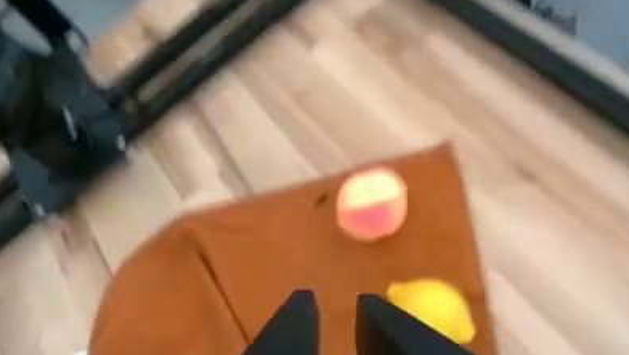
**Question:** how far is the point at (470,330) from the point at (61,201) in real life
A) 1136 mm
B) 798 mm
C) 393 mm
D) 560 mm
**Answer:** C

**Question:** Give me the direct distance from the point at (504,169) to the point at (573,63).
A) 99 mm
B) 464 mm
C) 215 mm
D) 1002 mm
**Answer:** A

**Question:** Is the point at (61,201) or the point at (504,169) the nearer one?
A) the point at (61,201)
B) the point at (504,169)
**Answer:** B

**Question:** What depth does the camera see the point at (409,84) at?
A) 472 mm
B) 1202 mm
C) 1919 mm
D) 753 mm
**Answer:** A

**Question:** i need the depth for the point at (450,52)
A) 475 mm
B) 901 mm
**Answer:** A

